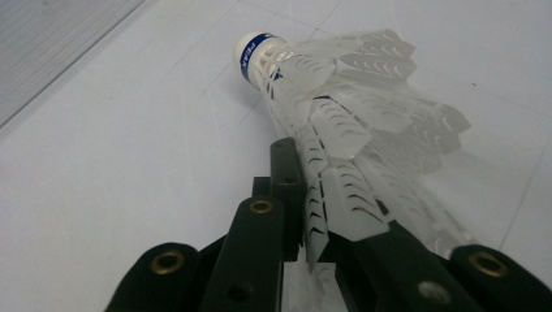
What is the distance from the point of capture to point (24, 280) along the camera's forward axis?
12.9 centimetres

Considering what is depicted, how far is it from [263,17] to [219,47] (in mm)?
34

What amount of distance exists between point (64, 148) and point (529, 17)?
0.847 ft

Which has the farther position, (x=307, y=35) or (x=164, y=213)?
(x=307, y=35)

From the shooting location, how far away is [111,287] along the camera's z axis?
0.399ft

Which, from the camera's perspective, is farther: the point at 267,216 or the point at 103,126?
the point at 103,126

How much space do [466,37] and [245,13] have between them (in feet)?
0.417

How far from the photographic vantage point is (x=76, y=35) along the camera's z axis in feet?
0.647

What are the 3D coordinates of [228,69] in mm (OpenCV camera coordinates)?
(-27, -50, 163)

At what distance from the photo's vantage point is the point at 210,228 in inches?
4.94

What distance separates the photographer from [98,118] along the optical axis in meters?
0.163

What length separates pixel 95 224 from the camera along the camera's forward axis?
0.444 feet

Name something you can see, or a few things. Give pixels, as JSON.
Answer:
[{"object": "shuttlecock", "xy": [339, 122]}]

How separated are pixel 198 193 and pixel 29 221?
0.295ft

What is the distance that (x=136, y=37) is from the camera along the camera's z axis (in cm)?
18.8

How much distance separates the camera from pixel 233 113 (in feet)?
0.490

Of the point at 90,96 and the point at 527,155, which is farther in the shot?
the point at 90,96

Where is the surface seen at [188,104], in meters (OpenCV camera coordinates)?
(-0.048, -0.028, 0.157)
